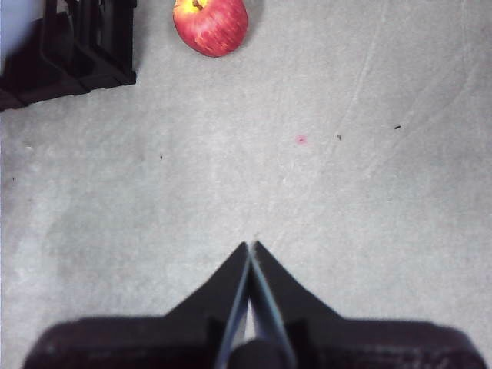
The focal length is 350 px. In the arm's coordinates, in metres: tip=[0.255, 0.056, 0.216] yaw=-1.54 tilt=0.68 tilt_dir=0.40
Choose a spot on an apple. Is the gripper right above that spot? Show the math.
Apple: pixel (211, 25)
Where the gripper would land: (313, 265)
Offset right in the picture ≈ -0.083 m
Offset up in the picture ≈ 0.230 m
Picture right, in the arm's axes = (cos(yaw), sin(yaw)) = (cos(-1.54), sin(-1.54)) = (0.031, -1.000)
Picture up, in the arm's axes = (-sin(yaw), cos(yaw)) = (1.000, 0.031)
Move = offset right × picture right + offset up × picture up = -0.083 × (0.031, -1.000) + 0.230 × (1.000, 0.031) = (0.227, 0.090) m
Goal = tip + move = (0.255, 0.056) + (0.227, 0.090) = (0.482, 0.146) m
Distance to move = √(0.227² + 0.090²) = 0.244 m
Lined up (within 0.02 m)? 0.244 ≥ 0.02, so no
